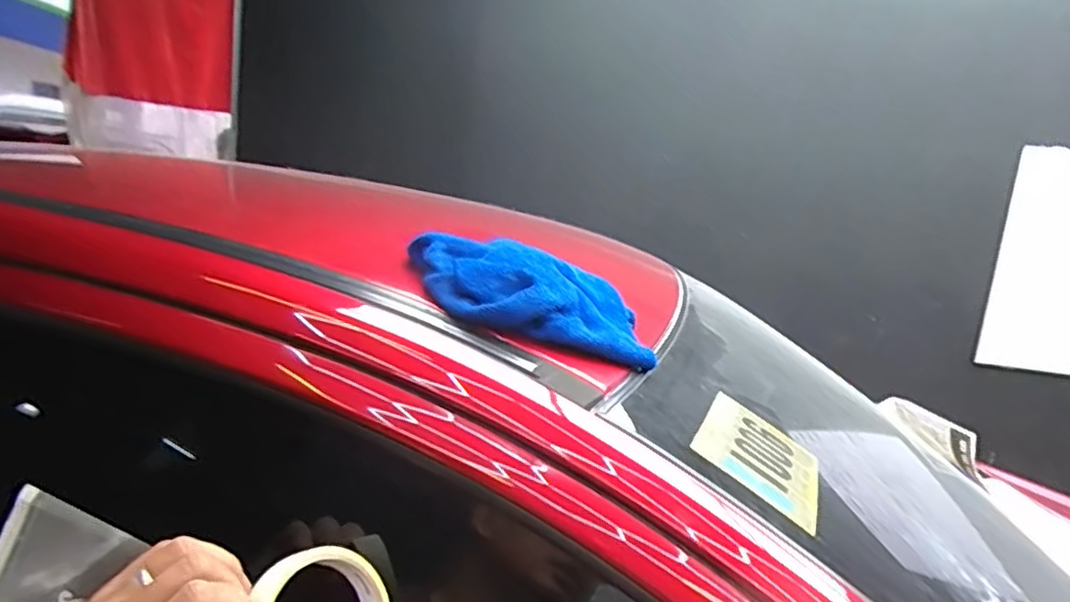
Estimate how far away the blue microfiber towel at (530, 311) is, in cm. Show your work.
Edge pixels: (408, 256), (635, 322)
Actual size ≈ 20.6 cm
Size in the image = √((635 - 408)² + (322 - 256)²) = 236 px
Focal length ≈ 640 px
Depth = focal length · actual size / size in the image = 640 · 20.6 / 236 = 55.9 cm
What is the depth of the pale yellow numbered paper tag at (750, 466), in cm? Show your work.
Edge pixels: (702, 419), (818, 503)
Actual size ≈ 11.2 cm
Size in the image = √((818 - 702)² + (503 - 419)²) = 143 px
Depth = focal length · actual size / size in the image = 640 · 11.2 / 143 = 50.1 cm
